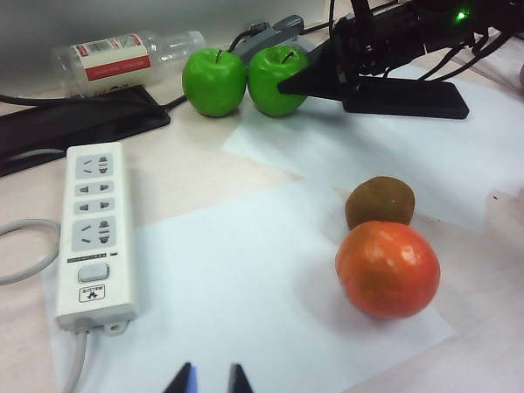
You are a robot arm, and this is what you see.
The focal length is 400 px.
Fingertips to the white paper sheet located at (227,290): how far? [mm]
252 millimetres
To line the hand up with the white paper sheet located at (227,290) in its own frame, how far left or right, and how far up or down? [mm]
left: 13 millimetres, then down: 148 millimetres
